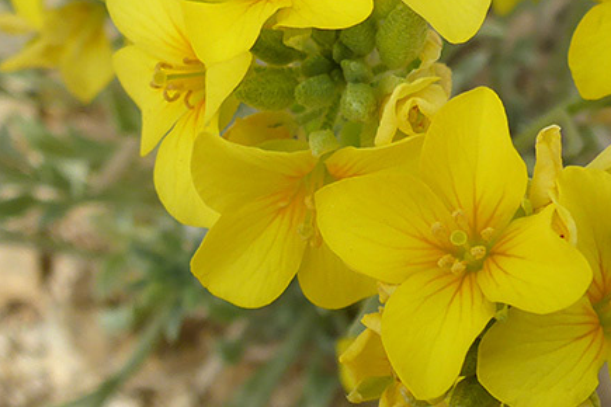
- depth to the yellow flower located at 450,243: 0.088 m.
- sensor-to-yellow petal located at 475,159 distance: 0.087 m.
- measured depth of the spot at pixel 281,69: 0.094 m.
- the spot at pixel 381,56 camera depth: 0.093 m.
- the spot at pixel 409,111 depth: 0.089 m.
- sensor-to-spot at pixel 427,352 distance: 0.084 m.
